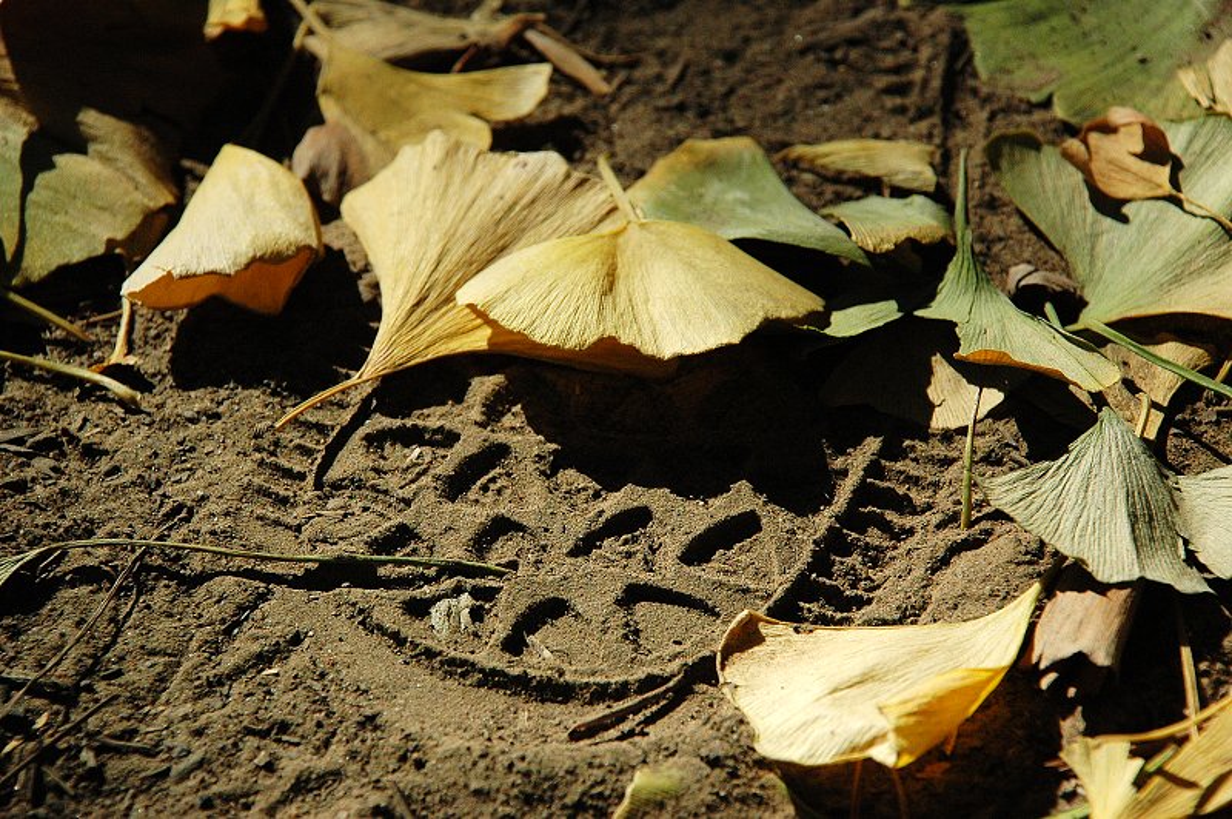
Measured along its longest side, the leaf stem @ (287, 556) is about 3 in.
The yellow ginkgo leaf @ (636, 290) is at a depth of 11 in.
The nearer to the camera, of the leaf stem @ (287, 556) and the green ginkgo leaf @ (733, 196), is the leaf stem.
